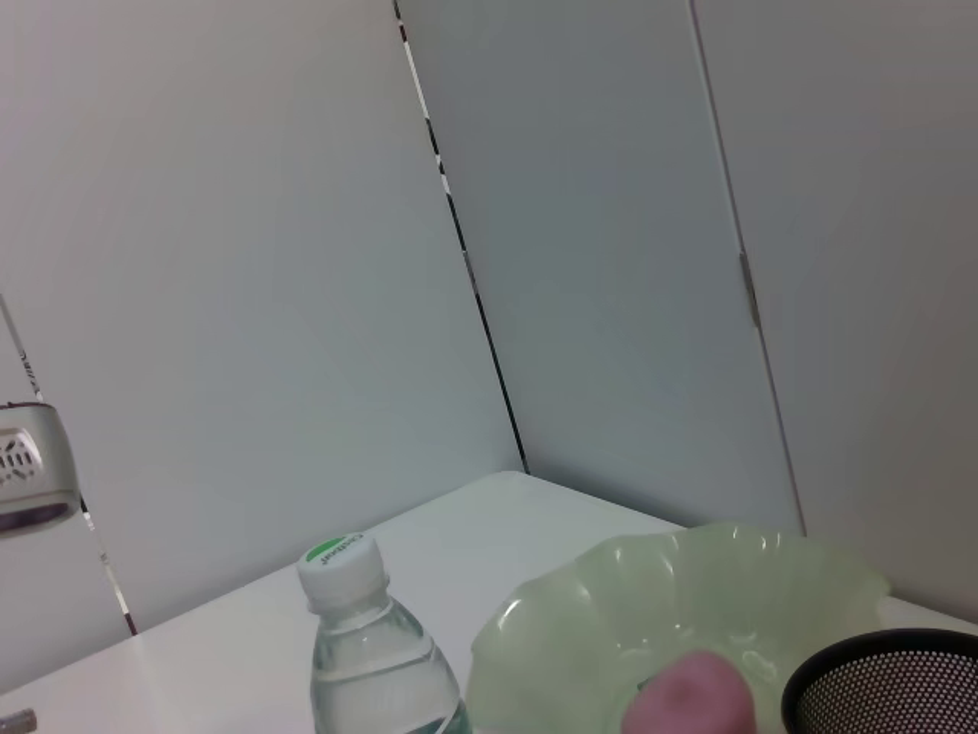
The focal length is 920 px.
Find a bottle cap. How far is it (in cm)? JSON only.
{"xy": [341, 572], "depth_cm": 35.2}
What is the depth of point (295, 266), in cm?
84.9
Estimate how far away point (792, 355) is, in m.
0.559
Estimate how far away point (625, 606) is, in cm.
56.2
